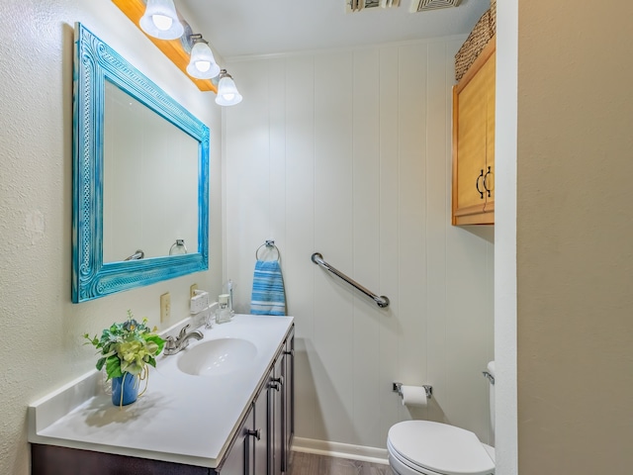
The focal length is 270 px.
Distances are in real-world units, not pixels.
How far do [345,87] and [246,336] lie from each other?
4.95 ft

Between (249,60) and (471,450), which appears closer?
(471,450)

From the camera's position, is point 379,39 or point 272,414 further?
point 379,39

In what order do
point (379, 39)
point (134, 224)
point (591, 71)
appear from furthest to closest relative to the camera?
point (379, 39) > point (134, 224) > point (591, 71)

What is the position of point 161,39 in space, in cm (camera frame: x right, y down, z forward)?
(-58, -74, 100)

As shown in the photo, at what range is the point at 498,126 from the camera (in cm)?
65

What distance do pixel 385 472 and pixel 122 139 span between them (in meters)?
2.09

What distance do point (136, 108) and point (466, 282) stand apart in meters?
1.79

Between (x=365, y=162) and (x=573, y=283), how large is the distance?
1192mm

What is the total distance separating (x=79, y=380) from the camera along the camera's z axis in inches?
30.9

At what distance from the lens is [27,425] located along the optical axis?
65cm

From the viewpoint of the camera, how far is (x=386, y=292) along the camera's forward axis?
1.59 metres

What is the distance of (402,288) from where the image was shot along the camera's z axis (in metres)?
1.58

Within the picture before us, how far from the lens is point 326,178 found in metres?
1.63

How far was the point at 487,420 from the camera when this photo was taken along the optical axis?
155cm

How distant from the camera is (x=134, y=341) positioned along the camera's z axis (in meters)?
0.77

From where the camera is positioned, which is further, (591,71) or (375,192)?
(375,192)

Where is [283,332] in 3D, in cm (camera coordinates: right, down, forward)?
(-17, 48, 134)

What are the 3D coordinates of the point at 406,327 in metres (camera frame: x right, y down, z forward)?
(0.54, 0.53, 1.58)

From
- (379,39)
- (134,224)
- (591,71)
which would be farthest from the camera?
(379,39)

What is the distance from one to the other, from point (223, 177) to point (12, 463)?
1442mm

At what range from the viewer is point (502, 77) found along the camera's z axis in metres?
0.63

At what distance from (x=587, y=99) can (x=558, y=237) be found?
294 millimetres
